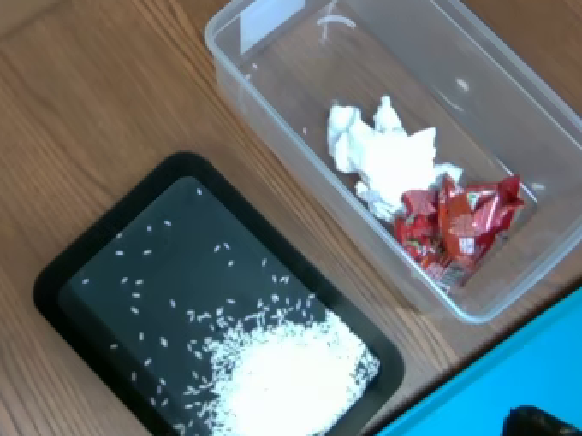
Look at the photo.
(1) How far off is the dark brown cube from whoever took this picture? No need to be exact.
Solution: I can't see the dark brown cube here.
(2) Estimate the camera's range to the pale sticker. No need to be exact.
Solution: Depth: 50 centimeters.
